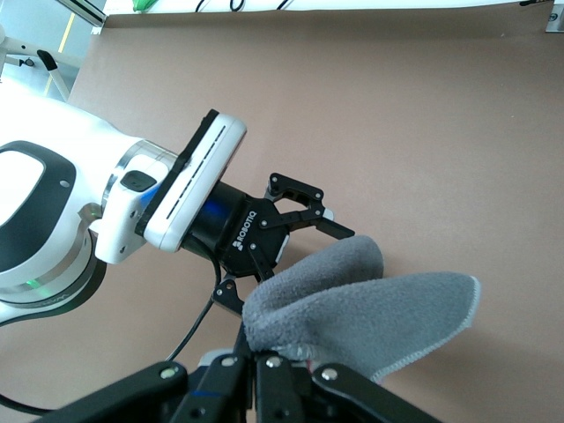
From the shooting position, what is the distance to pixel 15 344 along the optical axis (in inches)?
38.90

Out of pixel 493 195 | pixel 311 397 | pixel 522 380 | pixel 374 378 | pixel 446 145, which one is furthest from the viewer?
pixel 446 145

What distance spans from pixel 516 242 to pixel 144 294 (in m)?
0.72

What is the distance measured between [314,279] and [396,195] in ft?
1.33

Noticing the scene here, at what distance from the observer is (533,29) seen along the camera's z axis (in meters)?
0.48

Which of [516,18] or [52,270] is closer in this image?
[52,270]

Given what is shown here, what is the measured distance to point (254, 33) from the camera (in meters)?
0.74

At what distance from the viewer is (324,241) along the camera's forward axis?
57.9 cm

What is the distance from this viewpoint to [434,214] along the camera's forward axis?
0.50 m

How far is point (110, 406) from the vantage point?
94 millimetres

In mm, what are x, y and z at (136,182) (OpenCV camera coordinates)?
(-128, -26, 294)

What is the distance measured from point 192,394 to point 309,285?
3.20 inches

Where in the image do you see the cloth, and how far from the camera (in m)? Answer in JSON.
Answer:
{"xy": [370, 304], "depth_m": 0.158}

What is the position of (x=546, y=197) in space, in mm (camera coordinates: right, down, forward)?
(341, -20, 439)

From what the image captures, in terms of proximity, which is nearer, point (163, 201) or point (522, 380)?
point (163, 201)

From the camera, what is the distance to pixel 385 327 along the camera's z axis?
159mm

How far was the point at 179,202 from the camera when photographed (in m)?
0.29

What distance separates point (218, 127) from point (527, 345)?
45.1 centimetres
